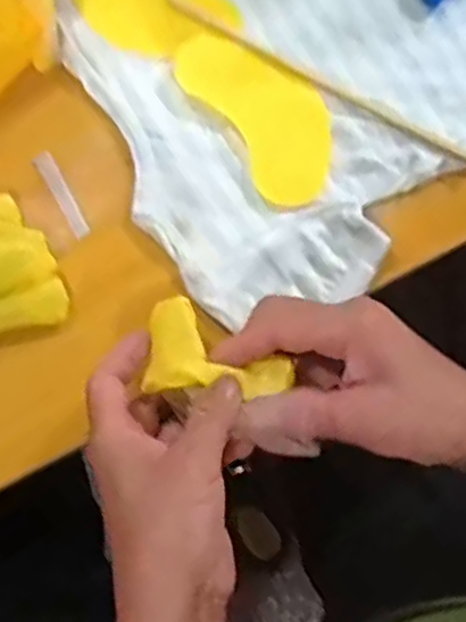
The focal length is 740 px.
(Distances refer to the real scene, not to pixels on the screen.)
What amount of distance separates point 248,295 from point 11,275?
135 millimetres

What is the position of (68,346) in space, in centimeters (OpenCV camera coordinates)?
(-9.8, 2.1, 43.6)

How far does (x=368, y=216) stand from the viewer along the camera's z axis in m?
0.444

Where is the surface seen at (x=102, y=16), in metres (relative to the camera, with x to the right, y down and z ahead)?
(-0.083, -0.187, 0.479)

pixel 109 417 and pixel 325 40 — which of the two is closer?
pixel 109 417

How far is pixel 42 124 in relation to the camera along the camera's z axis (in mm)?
473

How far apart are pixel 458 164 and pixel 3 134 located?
283 mm

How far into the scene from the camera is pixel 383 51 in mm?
485

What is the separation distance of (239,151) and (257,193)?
0.031 metres

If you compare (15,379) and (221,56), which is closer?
(15,379)

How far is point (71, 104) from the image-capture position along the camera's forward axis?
1.565 feet

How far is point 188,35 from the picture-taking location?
18.92 inches

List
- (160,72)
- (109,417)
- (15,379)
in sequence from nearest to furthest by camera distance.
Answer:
(109,417), (15,379), (160,72)

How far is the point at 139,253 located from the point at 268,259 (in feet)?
0.257

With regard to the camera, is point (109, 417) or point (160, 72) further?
point (160, 72)

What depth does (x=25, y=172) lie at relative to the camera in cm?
46.1

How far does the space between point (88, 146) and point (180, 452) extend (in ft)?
0.769

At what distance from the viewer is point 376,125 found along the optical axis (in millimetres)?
465

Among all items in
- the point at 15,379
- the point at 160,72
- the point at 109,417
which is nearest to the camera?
the point at 109,417

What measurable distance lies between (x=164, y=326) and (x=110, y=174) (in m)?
0.124

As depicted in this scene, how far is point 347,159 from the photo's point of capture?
0.460 m

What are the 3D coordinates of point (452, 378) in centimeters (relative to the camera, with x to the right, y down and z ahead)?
(9.8, 3.0, 32.8)

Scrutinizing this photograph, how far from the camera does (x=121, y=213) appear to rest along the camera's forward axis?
45.1 cm
